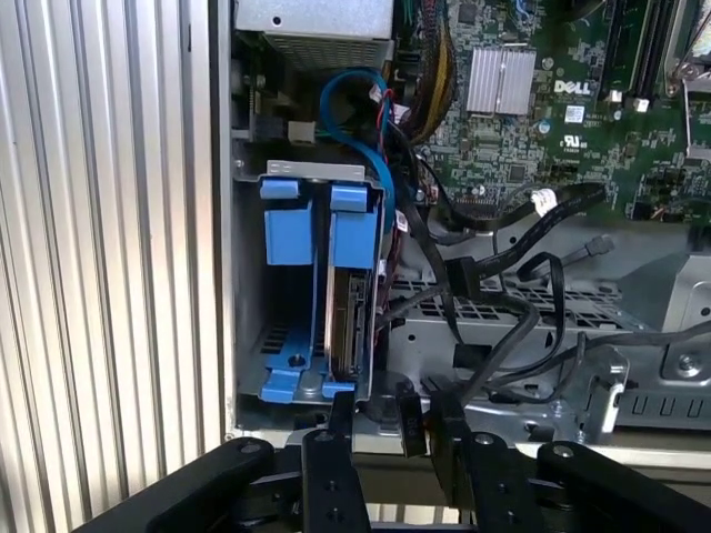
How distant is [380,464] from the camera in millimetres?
224

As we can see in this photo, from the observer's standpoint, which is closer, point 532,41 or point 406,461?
point 406,461

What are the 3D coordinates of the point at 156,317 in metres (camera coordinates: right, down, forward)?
(-0.177, 0.040, 0.386)

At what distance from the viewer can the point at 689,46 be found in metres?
0.301

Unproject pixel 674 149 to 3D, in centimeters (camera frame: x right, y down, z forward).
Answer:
(23.7, -9.1, 32.4)

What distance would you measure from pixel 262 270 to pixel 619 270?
28.9 centimetres

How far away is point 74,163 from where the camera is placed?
1.150 feet

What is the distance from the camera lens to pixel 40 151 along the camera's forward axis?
349 mm

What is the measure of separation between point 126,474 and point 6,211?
270mm

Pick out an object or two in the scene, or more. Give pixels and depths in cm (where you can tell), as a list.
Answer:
- loose black wire (461, 272)
- disk (353, 327): 22.3 cm

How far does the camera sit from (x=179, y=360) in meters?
0.399

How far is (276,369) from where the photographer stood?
0.250 metres

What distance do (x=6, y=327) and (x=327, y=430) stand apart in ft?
1.357

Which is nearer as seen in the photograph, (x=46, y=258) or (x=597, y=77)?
(x=597, y=77)

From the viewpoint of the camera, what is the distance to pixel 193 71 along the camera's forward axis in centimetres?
33.4

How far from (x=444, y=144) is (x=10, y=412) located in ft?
1.525

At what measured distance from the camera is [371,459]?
223 millimetres

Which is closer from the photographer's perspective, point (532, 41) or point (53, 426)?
point (532, 41)
